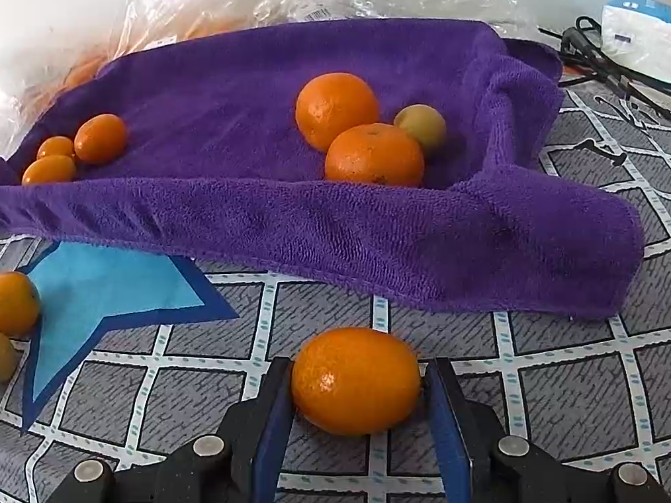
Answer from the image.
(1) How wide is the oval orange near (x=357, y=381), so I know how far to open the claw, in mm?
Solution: I'd estimate 36 millimetres.
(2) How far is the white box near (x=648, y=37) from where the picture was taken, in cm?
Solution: I'd estimate 24.1 centimetres.
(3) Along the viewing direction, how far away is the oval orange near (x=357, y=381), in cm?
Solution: About 10.2 centimetres from the camera.
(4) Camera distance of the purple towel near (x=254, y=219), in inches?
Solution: Roughly 5.7 inches.
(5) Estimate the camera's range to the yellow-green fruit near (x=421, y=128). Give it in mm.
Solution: Its depth is about 177 millimetres.
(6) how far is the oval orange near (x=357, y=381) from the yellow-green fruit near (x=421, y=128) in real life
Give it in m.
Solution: About 0.122 metres apart.
